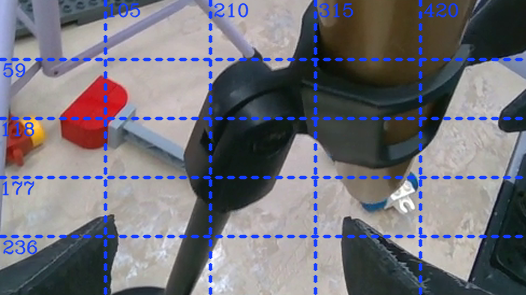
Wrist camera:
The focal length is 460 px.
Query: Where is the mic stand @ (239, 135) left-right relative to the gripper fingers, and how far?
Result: Right by 5 millimetres.
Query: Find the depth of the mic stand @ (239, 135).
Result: 104 millimetres.
